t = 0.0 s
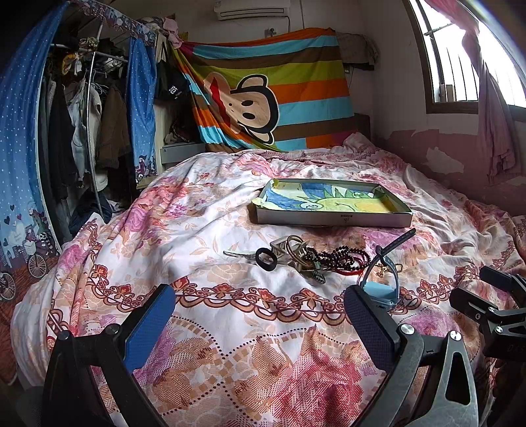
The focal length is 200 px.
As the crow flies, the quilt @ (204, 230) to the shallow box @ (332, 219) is 24.3 cm.
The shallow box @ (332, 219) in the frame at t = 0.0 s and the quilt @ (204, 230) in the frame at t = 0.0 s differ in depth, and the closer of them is the quilt.
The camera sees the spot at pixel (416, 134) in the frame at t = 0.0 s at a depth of 105.3 cm.
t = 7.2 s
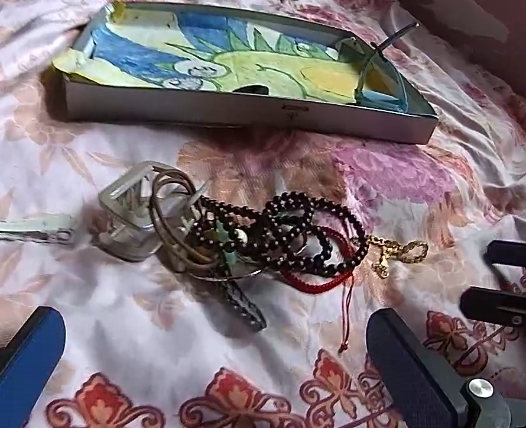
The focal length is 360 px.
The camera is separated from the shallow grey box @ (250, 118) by 28.7 cm.
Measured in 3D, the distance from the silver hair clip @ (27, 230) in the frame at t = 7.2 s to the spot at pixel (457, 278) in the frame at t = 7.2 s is 27.6 cm.
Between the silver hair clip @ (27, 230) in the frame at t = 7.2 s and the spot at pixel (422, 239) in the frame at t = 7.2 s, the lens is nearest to the silver hair clip @ (27, 230) in the frame at t = 7.2 s.
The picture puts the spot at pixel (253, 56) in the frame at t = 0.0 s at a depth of 131.3 cm.
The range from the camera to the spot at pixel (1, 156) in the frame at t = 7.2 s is 18.2 cm.
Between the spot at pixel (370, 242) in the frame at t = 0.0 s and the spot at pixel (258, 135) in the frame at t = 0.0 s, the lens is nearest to the spot at pixel (370, 242) in the frame at t = 0.0 s.
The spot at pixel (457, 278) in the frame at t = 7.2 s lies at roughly 23.0 cm from the camera.
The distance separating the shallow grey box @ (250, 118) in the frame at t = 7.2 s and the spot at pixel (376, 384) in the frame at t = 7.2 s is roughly 21.4 cm.
